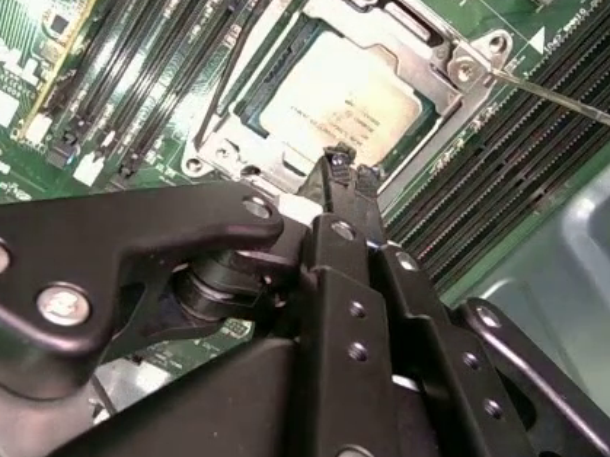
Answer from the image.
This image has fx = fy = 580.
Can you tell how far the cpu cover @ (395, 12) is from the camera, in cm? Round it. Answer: Roughly 17 centimetres.
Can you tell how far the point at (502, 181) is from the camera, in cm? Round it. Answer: Roughly 21 centimetres.
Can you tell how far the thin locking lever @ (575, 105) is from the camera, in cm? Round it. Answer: Roughly 14 centimetres.
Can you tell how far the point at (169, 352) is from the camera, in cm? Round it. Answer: Roughly 25 centimetres.
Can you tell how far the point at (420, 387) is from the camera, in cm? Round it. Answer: Roughly 10 centimetres.
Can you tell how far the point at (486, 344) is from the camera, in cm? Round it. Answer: Roughly 11 centimetres.
